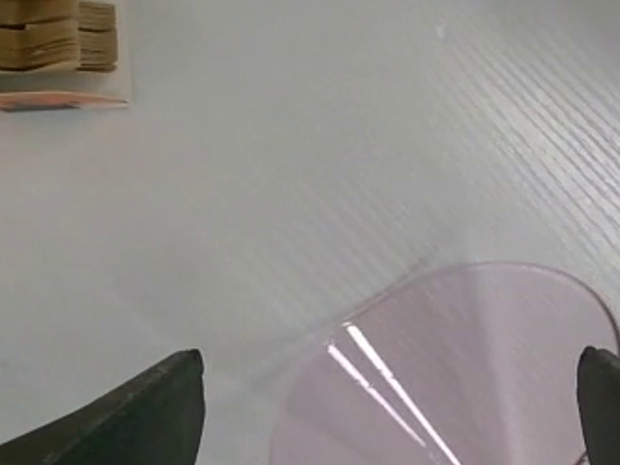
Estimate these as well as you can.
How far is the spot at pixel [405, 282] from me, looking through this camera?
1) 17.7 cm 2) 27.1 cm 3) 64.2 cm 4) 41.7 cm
2) 27.1 cm
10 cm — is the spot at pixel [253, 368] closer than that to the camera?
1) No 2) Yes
1) No
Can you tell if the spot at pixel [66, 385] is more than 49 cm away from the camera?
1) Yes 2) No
2) No
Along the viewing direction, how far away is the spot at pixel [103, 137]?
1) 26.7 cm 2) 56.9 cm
1) 26.7 cm
